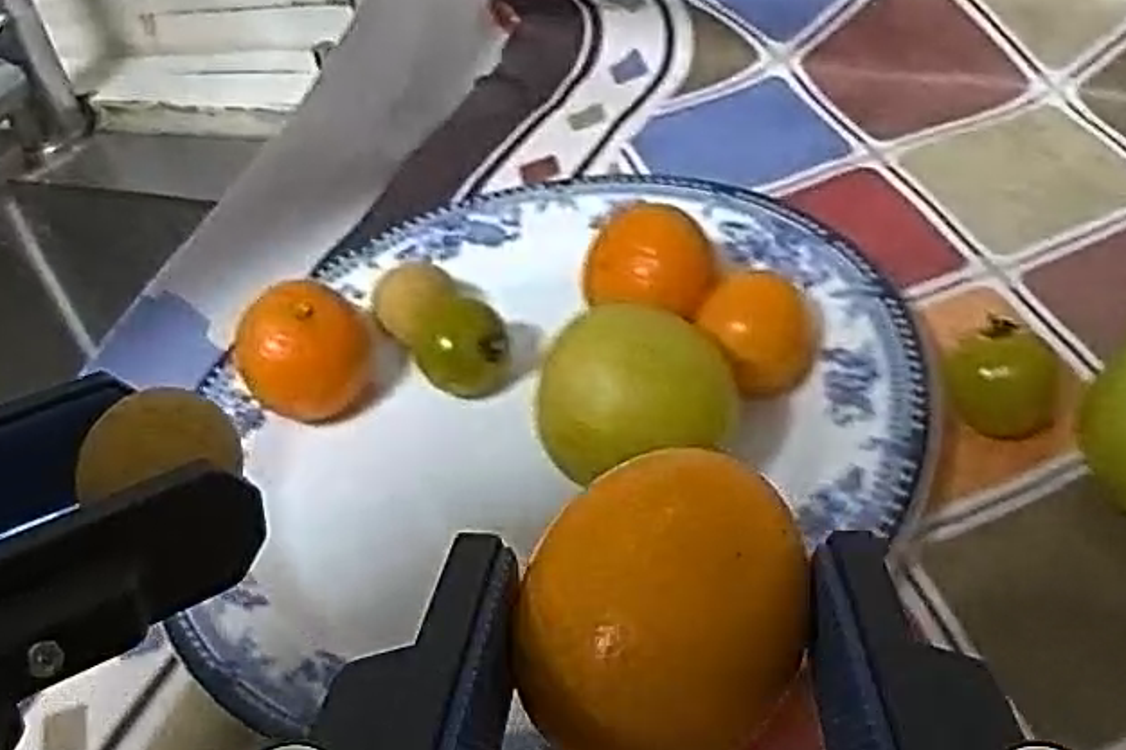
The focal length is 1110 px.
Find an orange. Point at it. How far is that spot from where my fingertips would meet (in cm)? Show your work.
Where the fingertips would meet: pixel (671, 571), depth ~ 12.9 cm
Orange: pixel (661, 605), depth ~ 10.9 cm
Forward = object depth - fingertip depth = 10.9 - 12.9 = -2.0 cm
Right of the fingertips ~ -0.1 cm
Down from the fingertips ~ -0.2 cm
Total distance = sqrt(forward**2 + right**2 + down**2) = sqrt((-2.0)**2 + (-0.1)**2 + (-0.2)**2) = 2.0 cm
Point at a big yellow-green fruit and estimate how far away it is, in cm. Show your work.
Pixel: (630, 378)
Edges: (537, 409), (723, 359)
Size in pixels = sqrt((723 - 537)**2 + (409 - 359)**2) = 193 px
Physical size ~ 4.6 cm
Distance = focal length * physical size / size in pixels = 1110 * 4.6 / 193 = 26.5 cm
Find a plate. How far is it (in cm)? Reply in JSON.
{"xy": [371, 491], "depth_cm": 30.0}
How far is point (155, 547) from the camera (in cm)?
13.1
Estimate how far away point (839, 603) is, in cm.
10.7
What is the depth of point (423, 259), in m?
0.373
